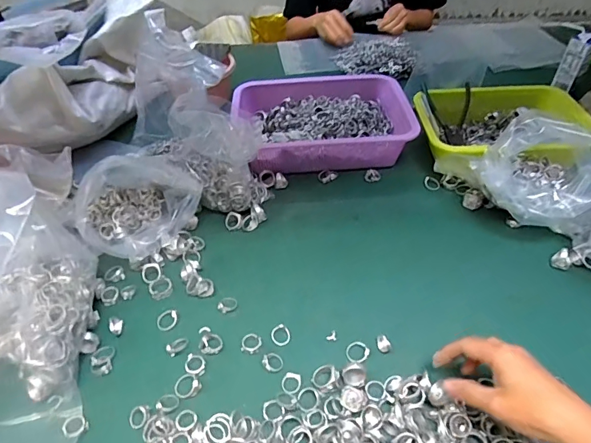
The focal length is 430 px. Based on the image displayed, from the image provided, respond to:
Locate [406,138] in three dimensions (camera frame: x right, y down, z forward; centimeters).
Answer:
(17.6, -13.2, 67.9)

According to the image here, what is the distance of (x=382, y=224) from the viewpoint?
0.631 metres

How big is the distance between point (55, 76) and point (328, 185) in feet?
1.599

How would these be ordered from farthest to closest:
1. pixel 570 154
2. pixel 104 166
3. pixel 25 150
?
pixel 25 150
pixel 570 154
pixel 104 166

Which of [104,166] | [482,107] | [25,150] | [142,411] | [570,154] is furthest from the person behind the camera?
[482,107]

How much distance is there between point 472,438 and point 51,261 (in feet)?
1.648

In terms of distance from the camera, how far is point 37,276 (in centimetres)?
49.0

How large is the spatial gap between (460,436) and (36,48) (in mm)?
840

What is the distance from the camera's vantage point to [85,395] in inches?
17.43

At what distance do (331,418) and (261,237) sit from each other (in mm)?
276

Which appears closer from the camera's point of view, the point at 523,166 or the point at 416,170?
the point at 523,166

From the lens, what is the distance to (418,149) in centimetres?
73.4

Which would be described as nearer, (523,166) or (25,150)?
(523,166)

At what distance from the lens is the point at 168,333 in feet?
1.655

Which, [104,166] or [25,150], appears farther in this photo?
[25,150]

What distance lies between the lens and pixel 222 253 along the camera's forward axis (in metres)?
0.598

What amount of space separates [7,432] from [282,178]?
1.547 ft

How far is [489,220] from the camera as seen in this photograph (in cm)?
63.6

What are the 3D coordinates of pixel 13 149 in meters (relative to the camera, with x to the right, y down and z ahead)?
(-0.457, -0.117, 0.692)

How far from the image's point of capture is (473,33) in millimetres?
1174

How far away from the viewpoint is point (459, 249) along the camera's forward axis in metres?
0.595

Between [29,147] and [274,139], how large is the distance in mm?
412

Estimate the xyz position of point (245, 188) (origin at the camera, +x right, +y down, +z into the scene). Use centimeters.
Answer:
(-7.1, -4.8, 60.9)
